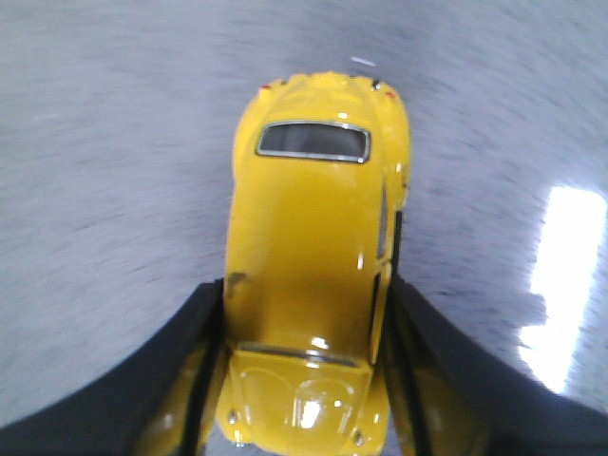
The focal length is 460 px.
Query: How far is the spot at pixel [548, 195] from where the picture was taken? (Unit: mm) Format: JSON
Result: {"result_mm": 186}
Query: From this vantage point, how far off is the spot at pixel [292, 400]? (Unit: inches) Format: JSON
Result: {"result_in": 4.2}
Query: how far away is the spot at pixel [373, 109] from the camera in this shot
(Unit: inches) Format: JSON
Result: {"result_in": 4.6}
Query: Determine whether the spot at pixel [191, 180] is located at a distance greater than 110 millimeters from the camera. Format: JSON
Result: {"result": true}
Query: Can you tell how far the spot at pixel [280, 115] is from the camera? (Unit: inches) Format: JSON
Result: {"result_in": 4.4}
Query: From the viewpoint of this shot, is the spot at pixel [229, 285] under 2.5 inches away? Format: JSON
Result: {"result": false}
